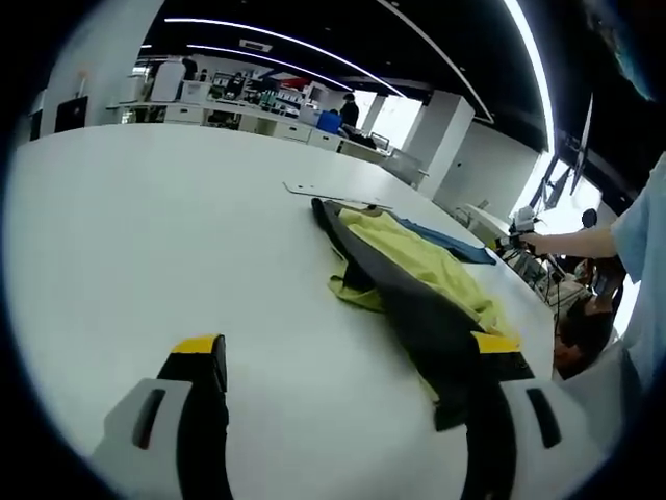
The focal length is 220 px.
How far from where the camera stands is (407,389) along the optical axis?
155 millimetres

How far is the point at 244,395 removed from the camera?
0.11 m

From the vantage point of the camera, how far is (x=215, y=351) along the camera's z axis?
0.261ft

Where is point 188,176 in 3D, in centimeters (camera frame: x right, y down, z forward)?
(-28.3, -12.7, 31.7)

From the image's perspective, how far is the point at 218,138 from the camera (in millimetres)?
586

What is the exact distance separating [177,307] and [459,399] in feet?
0.83

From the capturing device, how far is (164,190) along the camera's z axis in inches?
10.01

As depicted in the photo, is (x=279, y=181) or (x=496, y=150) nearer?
(x=279, y=181)

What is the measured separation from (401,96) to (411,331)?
6.43m

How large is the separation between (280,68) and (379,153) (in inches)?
188.63

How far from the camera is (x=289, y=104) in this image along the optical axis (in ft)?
16.12

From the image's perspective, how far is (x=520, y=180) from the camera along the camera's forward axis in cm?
331.1

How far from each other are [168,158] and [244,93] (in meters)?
5.81

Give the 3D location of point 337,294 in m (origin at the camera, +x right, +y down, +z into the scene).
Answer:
(-0.006, 0.050, 0.223)

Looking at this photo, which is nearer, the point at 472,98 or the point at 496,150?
the point at 472,98

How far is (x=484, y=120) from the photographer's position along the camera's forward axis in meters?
3.61

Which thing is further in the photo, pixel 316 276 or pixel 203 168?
pixel 203 168

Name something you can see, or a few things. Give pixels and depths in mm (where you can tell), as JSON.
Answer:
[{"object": "white counter", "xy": [135, 240]}, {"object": "garment", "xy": [410, 292], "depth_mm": 205}]
